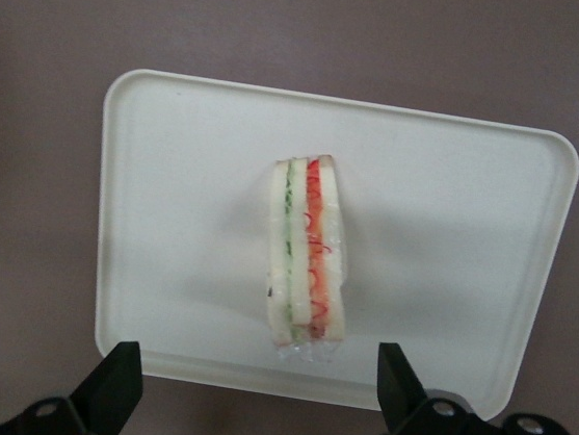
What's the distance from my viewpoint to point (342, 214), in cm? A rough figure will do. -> 34 centimeters
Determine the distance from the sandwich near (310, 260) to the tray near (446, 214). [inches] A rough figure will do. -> 5 inches
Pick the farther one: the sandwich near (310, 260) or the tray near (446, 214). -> The tray
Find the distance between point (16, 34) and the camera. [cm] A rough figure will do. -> 32 centimeters
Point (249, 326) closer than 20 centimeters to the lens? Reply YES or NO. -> NO
